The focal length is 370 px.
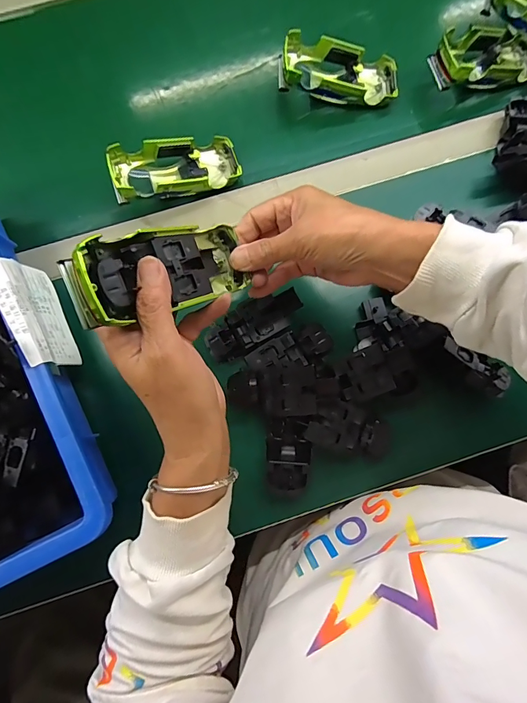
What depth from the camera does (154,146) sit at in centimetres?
39.0

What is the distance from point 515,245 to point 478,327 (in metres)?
0.057

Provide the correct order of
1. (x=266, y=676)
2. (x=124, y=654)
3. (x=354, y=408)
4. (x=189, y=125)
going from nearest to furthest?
(x=266, y=676) < (x=124, y=654) < (x=354, y=408) < (x=189, y=125)

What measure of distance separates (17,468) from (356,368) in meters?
0.302

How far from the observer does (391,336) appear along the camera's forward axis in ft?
1.145

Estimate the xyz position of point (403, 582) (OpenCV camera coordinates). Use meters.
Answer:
(0.081, 0.134, 0.216)

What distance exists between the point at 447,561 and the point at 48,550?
26.8 cm

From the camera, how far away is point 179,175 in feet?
1.366

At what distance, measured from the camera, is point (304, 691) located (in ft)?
0.651

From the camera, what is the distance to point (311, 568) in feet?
1.016

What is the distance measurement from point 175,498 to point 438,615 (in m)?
0.166

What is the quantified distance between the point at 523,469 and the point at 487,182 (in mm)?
634

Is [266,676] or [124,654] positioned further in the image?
[124,654]

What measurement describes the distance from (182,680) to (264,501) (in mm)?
149

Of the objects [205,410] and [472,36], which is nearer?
[205,410]

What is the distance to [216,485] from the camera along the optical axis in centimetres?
25.1

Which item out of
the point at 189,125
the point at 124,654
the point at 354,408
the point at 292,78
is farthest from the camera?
the point at 189,125

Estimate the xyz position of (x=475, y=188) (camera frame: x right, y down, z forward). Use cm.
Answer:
(24.1, -18.5, 42.3)

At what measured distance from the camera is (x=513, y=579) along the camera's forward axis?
19.5 cm

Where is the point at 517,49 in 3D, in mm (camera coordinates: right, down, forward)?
(300, -357, 440)

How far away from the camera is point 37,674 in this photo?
0.723m

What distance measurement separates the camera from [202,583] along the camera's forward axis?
261 mm

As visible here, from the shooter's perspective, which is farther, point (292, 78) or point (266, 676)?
point (292, 78)
